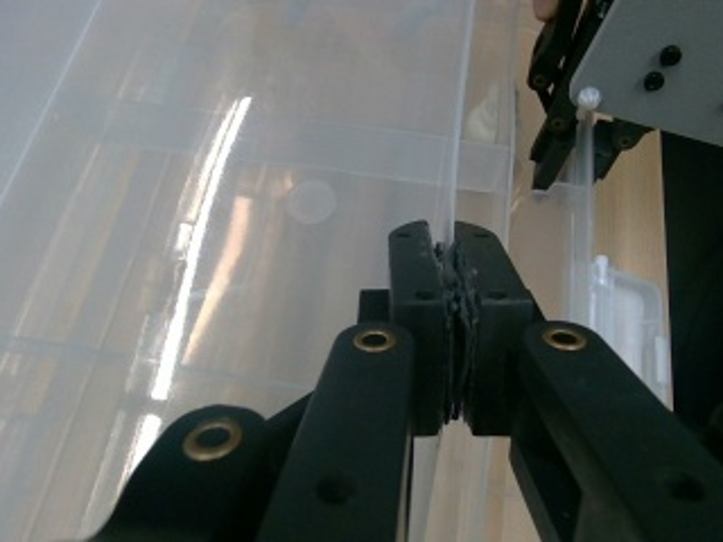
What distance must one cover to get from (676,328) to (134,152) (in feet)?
1.156

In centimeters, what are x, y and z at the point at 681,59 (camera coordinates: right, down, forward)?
(7.2, -4.8, 10.4)

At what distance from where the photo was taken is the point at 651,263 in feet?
0.928

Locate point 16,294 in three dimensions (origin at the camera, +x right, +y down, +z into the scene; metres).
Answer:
(-0.157, 0.011, 0.236)

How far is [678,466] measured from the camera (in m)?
0.051

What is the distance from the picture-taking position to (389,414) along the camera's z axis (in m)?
0.063

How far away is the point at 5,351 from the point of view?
22.8cm

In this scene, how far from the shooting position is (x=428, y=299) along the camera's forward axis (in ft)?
0.287

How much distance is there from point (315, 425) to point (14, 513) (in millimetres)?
207

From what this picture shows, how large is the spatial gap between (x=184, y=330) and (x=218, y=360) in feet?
0.071

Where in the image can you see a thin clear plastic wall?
(455, 170)

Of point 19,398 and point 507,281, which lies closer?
point 507,281

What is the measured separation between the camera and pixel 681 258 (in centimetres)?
34.2

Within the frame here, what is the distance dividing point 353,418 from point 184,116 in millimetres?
246

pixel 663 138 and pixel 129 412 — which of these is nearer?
pixel 129 412

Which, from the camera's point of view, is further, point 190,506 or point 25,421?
point 25,421

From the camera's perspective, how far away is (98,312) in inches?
9.26

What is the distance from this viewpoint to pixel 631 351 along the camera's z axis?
20.3cm
